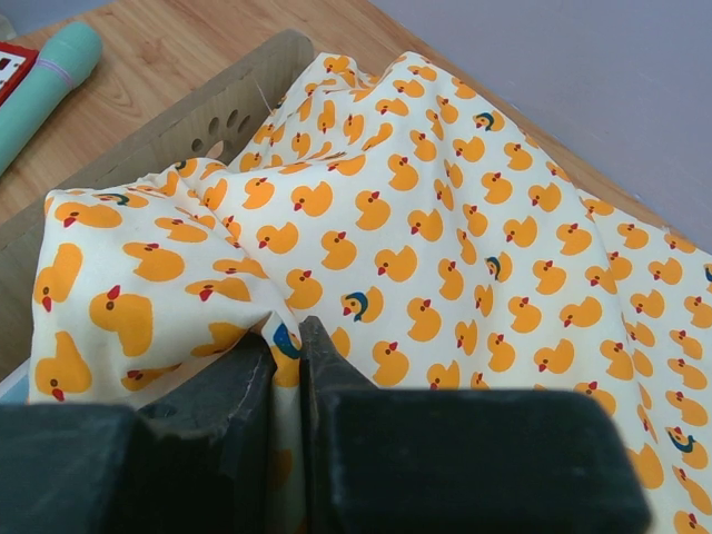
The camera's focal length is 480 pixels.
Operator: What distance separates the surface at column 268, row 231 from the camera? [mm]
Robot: 188 millimetres
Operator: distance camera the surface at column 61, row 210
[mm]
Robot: 118 millimetres
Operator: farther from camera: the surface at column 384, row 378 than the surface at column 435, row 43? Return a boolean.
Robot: false
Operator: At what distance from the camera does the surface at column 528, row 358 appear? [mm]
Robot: 219 millimetres
